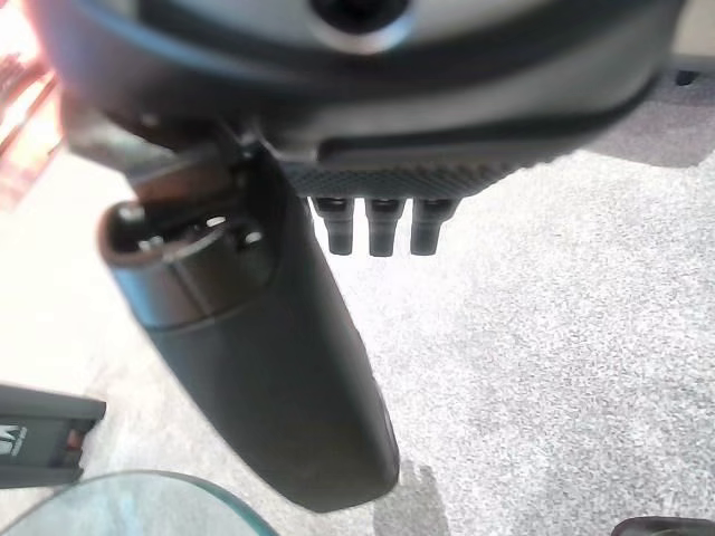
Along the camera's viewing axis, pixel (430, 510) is 0.450 meters out.
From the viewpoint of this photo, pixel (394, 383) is 0.539 meters away.
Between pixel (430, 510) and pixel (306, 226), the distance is 0.514 meters.
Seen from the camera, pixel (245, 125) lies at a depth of 0.052 meters.
